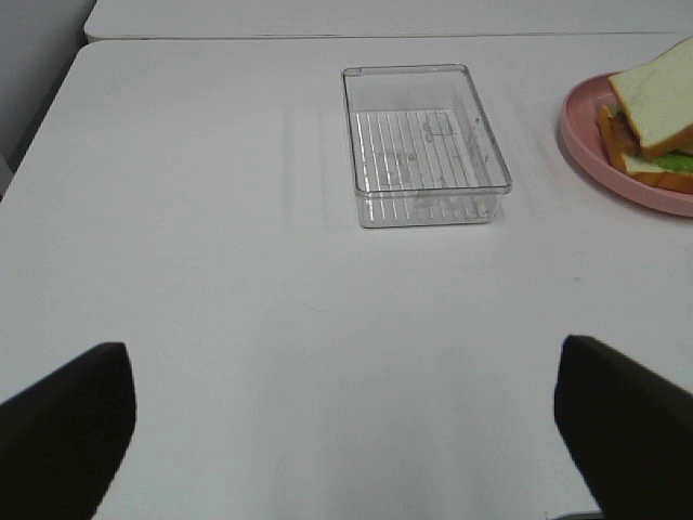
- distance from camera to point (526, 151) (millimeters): 553
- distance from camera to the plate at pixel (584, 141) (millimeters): 554
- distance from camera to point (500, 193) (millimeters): 451
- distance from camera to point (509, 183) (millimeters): 449
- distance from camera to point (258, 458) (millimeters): 346
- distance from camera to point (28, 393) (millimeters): 94
